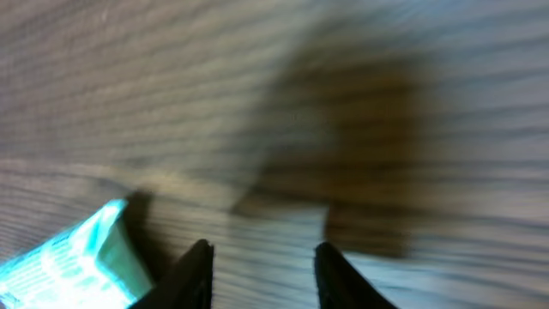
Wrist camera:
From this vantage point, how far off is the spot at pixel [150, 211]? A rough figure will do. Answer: 5 inches.
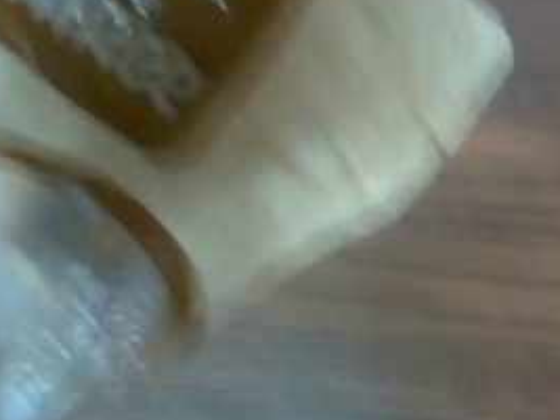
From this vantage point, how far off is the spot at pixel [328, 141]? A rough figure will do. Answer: 6 inches.
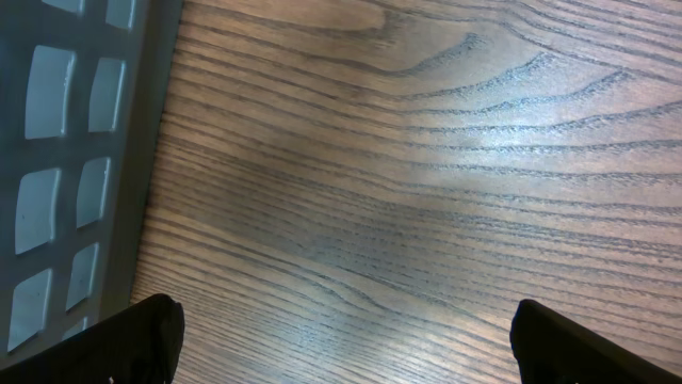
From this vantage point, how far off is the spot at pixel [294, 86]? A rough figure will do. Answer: 6 inches.
